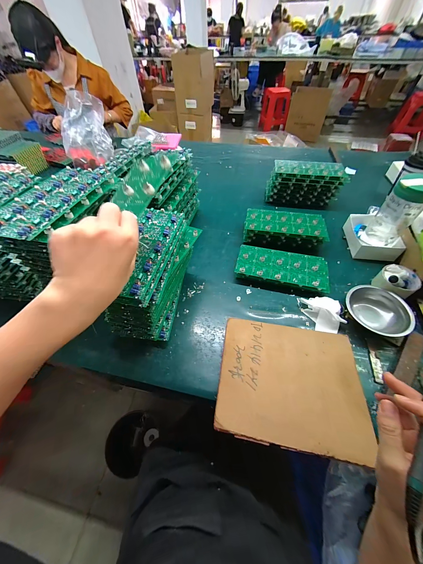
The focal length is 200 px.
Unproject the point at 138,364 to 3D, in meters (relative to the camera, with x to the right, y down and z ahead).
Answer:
(-0.156, 0.177, 0.435)

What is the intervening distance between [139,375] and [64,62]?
1.823 metres

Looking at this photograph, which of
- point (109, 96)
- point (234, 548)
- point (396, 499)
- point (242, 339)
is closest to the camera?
point (396, 499)

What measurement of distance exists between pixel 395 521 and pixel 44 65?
1.951 meters

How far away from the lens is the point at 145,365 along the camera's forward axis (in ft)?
1.422

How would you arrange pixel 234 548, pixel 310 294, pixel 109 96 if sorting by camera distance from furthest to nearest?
pixel 109 96 → pixel 310 294 → pixel 234 548

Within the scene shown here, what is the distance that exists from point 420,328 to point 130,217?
62.8cm

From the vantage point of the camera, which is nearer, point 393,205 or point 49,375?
point 393,205

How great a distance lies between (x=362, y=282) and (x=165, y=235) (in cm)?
54.0

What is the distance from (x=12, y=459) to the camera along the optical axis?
89.5 cm

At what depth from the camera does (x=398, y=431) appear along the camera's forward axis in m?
0.212

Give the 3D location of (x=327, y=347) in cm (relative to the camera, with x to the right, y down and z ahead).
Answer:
(24.0, 13.6, 42.2)

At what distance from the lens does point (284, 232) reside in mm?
594

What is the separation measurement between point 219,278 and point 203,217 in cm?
29.9

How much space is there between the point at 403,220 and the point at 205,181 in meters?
0.704

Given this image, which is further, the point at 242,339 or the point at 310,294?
the point at 310,294

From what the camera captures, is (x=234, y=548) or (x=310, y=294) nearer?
(x=234, y=548)

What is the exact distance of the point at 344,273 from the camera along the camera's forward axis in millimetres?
585

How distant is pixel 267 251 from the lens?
0.588m

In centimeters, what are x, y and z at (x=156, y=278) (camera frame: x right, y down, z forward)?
(-8.6, -0.6, 31.9)

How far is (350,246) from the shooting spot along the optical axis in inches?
25.03

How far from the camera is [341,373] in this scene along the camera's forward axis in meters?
0.392

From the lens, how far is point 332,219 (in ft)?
2.501
